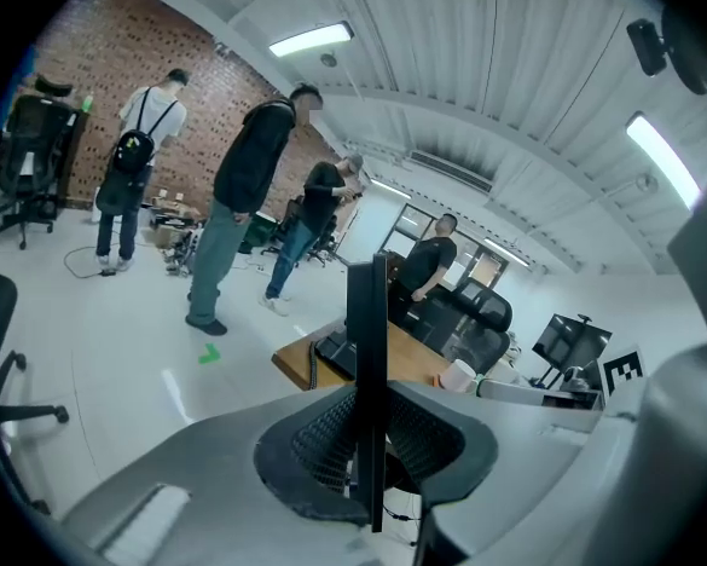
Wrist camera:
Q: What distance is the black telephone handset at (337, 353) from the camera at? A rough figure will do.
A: 40 cm
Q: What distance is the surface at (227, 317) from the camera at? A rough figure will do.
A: 124 cm
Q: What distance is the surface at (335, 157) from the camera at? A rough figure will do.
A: 361 cm
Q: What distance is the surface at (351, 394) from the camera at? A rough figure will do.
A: 9 cm
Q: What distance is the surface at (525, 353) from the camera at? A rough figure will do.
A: 290 cm
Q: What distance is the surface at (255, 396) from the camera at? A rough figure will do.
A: 86 cm
